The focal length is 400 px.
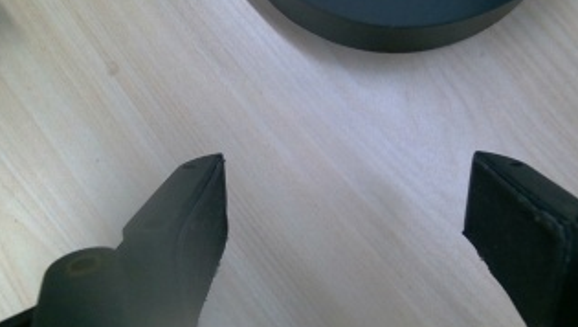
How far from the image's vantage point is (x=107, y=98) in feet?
0.60

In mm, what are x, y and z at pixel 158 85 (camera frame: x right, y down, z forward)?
(-58, -35, 181)

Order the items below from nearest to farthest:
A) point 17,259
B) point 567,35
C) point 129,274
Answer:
point 129,274
point 567,35
point 17,259

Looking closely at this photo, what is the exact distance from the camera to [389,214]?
16.6cm

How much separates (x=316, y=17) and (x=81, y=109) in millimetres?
113

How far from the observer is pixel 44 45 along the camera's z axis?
0.622 ft

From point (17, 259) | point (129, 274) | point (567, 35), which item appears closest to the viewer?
point (129, 274)

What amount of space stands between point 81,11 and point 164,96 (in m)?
0.06

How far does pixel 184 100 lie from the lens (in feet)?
0.59

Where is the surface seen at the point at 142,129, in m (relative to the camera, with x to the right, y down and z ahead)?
(-0.065, -0.015, 0.181)

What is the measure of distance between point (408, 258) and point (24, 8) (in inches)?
8.20

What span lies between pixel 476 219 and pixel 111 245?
0.15 metres

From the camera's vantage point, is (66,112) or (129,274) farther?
(66,112)

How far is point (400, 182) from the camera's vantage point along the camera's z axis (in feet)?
0.54

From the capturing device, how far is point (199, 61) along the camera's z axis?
180 millimetres

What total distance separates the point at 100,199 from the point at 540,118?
193mm

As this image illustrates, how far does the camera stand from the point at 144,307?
7.2 cm

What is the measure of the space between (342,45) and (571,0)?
100 millimetres

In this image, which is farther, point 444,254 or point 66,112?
point 66,112

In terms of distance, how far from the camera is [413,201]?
0.541 ft

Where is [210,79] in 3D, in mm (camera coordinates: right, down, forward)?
(-35, -37, 178)

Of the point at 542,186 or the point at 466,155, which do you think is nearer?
the point at 542,186

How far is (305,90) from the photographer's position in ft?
0.57
